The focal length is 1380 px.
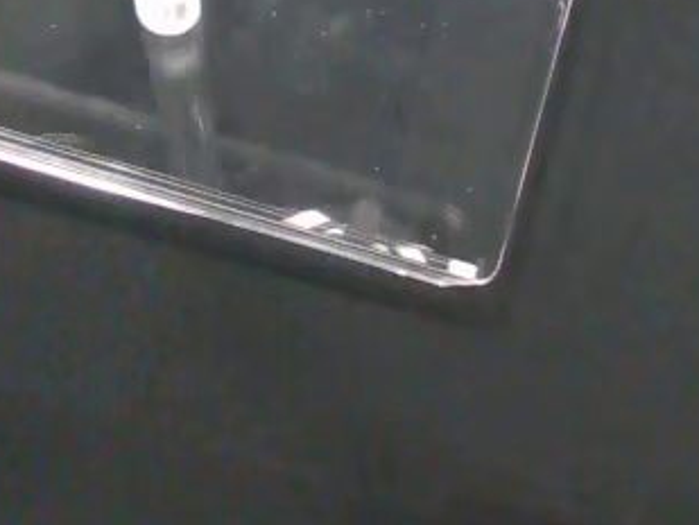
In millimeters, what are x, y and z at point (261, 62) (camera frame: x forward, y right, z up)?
(359, -23, 52)

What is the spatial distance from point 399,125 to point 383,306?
0.160ft

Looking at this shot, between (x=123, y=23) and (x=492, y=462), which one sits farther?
(x=123, y=23)

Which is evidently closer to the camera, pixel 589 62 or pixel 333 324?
pixel 333 324

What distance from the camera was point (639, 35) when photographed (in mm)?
370

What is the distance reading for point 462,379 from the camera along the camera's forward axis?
1.110ft

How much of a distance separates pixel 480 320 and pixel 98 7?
12.7cm

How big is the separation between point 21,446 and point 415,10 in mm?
148

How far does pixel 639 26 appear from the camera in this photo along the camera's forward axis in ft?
1.22

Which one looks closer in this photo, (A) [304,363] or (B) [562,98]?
(A) [304,363]

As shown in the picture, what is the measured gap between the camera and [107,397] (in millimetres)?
333

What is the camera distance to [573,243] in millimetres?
351

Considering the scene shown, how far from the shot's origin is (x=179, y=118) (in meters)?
0.35

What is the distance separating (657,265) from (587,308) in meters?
0.02

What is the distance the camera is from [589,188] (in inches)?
13.99

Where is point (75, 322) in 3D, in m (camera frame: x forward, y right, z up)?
(0.338, -0.064, -0.014)

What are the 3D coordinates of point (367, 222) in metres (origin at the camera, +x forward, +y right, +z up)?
(0.348, 0.004, 0.010)

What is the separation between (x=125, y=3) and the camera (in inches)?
14.26

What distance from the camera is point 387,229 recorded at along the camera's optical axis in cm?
34.8

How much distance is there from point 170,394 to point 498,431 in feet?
0.26

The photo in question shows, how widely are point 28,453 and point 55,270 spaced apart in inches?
1.73
